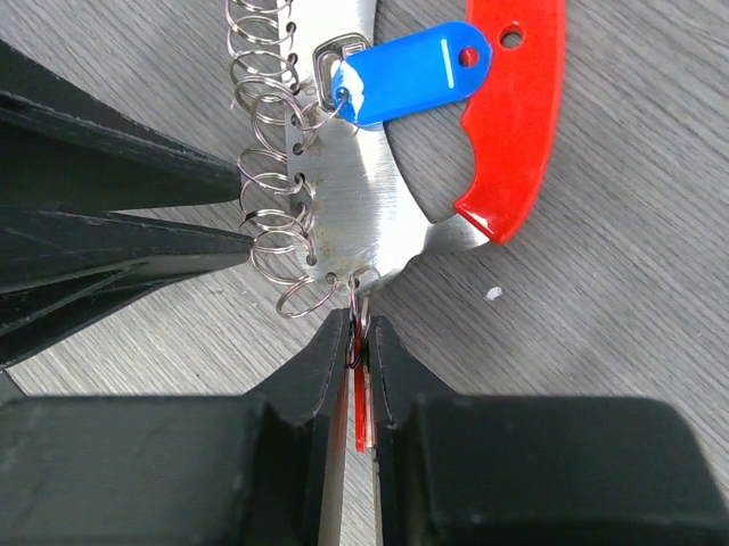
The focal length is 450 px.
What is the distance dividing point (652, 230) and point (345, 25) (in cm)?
11.4

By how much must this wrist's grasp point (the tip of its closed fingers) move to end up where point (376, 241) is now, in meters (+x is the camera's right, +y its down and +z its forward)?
(0.006, -0.028, 0.000)

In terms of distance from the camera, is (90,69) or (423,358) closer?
(423,358)

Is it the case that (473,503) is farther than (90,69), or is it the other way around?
(90,69)

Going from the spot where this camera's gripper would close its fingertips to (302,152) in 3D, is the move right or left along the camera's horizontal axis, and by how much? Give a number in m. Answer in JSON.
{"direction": "left", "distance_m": 0.019}

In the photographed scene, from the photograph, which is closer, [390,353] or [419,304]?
[390,353]

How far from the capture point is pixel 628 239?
0.430 ft

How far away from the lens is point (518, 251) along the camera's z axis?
5.53 inches

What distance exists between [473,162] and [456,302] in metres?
0.04

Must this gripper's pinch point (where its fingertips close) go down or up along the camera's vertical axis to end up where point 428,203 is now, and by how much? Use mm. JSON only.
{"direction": "up", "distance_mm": 41}

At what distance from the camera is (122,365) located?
0.632 ft

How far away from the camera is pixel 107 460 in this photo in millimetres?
31

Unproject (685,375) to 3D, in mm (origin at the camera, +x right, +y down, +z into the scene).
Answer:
(95, 31, 131)

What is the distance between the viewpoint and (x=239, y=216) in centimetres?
16.6

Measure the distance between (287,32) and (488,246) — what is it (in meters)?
0.10

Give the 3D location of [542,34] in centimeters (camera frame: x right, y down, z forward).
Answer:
(5.0, -6.7, 12.4)

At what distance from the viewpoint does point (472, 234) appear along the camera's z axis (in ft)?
0.46

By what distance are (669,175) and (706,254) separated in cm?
2.5

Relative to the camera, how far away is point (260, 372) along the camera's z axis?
0.17 metres

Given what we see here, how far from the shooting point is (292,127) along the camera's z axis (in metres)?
0.15

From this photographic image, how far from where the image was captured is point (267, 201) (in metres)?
0.16

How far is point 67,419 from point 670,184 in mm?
148

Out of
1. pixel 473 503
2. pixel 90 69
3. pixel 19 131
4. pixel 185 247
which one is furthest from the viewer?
pixel 90 69

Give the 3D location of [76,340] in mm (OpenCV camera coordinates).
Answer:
(-130, 31, 198)

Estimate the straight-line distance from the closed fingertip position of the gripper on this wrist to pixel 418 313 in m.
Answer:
0.02

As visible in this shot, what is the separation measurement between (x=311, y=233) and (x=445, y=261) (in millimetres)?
47

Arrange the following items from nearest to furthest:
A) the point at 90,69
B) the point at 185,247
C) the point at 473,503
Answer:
the point at 473,503, the point at 185,247, the point at 90,69
